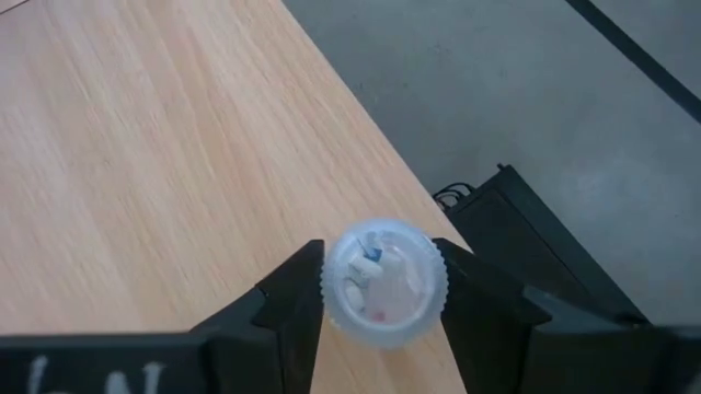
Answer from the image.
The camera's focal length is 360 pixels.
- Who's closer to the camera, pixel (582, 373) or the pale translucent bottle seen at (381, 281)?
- I'd say pixel (582, 373).
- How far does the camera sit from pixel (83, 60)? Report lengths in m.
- Depth: 0.190 metres.
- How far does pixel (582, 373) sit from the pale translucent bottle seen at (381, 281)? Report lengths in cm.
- Roughly 4.6 centimetres in a straight line.
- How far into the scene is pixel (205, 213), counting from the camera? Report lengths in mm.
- 166 millimetres, roughly.
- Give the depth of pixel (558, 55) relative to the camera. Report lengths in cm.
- I'd say 113.4 centimetres.
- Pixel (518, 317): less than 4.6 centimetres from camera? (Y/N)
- N
